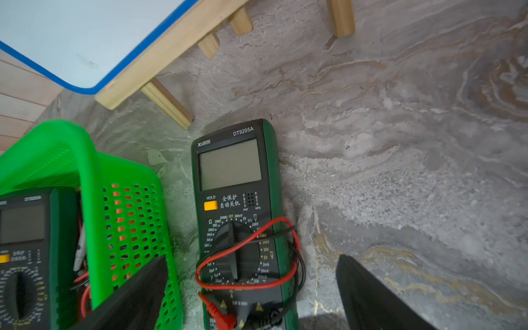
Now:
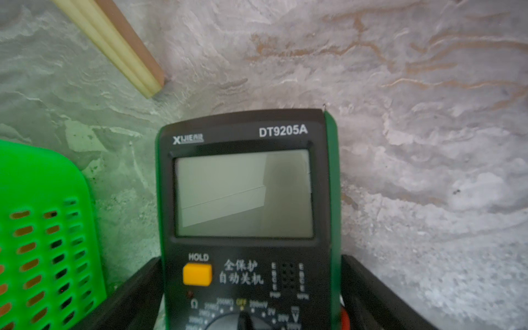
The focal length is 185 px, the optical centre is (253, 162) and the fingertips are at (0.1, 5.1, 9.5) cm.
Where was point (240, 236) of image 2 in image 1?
[229, 185]
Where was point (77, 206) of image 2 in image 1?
[155, 188]
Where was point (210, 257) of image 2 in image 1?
[216, 196]
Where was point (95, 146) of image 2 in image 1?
[162, 160]
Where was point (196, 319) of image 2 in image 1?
[211, 229]
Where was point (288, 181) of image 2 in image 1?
[248, 155]
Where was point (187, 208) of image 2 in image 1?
[205, 177]
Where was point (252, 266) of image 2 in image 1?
[234, 197]
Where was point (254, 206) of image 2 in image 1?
[235, 170]
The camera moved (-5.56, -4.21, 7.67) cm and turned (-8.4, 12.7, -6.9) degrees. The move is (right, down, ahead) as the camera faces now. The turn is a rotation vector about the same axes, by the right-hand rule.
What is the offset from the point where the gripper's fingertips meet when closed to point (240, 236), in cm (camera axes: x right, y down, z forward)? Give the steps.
Same point in image 1: (229, 185)
Lens distortion: small
With the camera's turn undone = (229, 185) rotated by (8.4, -12.7, 6.9) degrees = (185, 152)
Parallax in y = 152 - 236 = -84 px
Pixels from centre = 152 - 162 = -10 px
Depth = (focal length * move down - pixels from centre * move ahead) / parallax = (185 * (-4.21) - (-10) * 7.67) / (-84) = (-778.85 - (-76.7)) / (-84) = -702.15 / (-84) = 8.4 cm
Right of the camera: about -0.6 cm
Down from the camera: about 3.1 cm
Offset = (right, down, depth) - fingertips = (-0.6, 3.1, 8.4) - (0.1, 5.1, 9.5) = (-0.7, -2.0, -1.1) cm
Between the fingers? no
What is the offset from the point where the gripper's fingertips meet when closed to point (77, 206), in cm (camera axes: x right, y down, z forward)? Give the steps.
Same point in image 1: (155, 188)
Lens distortion: small
With the camera's turn undone = (155, 188) rotated by (8.4, -12.7, 6.9) degrees = (94, 146)
Parallax in y = 146 - 206 = -60 px
Pixels from centre = 146 - 162 = -16 px
Depth = (focal length * move down - pixels from centre * move ahead) / parallax = (185 * (-4.21) - (-16) * 7.67) / (-60) = (-778.85 - (-122.72)) / (-60) = -656.13 / (-60) = 10.9 cm
Right of the camera: about -10.4 cm
Down from the camera: about 2.4 cm
Offset = (right, down, depth) - fingertips = (-10.4, 2.4, 10.9) - (0.1, 5.1, 9.5) = (-10.5, -2.7, 1.4) cm
Between the fingers? no
